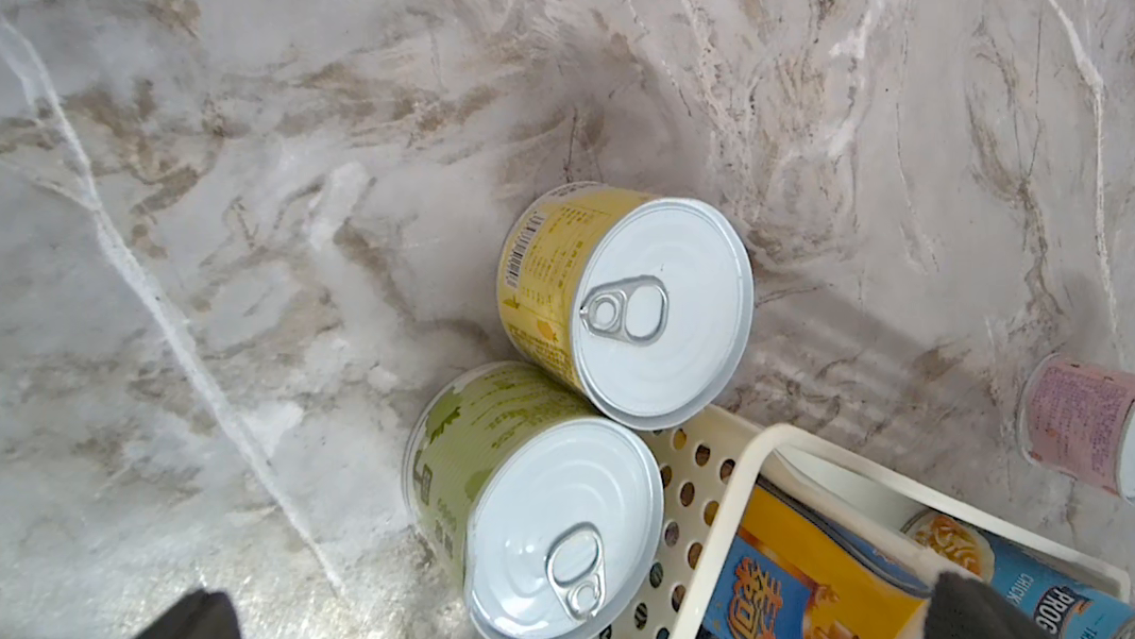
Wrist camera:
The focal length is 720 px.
Edge to edge, the green can spans 7 centimeters.
The distance between the camera and the green can comes out to 22 centimeters.
